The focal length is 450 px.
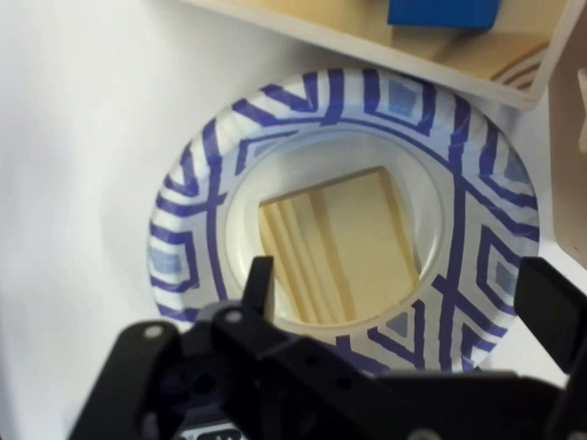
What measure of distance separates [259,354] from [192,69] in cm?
11.9

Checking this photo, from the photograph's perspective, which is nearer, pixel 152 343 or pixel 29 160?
pixel 152 343

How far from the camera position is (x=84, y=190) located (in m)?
0.189

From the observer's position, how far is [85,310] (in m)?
0.211

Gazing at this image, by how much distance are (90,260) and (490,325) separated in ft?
0.564

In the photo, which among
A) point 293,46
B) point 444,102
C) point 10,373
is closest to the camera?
point 444,102

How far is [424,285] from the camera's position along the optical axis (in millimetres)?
199

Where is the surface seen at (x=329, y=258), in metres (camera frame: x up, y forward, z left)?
(-0.017, 0.197, -0.016)

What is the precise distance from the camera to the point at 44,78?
171 mm

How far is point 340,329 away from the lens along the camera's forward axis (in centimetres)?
20.3

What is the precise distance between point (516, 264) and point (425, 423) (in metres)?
0.116

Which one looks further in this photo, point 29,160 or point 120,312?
point 120,312

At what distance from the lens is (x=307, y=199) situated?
0.610 feet

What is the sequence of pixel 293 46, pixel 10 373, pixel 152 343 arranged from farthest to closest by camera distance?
1. pixel 10 373
2. pixel 293 46
3. pixel 152 343

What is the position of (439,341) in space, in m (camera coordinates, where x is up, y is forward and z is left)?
(-0.051, 0.187, -0.062)

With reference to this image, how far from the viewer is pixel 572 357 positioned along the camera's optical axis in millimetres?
125

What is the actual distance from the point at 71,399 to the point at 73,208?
0.106 meters

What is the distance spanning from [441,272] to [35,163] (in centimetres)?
17.4

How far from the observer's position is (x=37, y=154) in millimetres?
182

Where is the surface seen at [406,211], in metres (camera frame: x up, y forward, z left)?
(0.004, 0.191, -0.049)

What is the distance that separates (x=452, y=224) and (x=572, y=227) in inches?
2.10

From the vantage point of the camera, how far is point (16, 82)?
0.561 feet
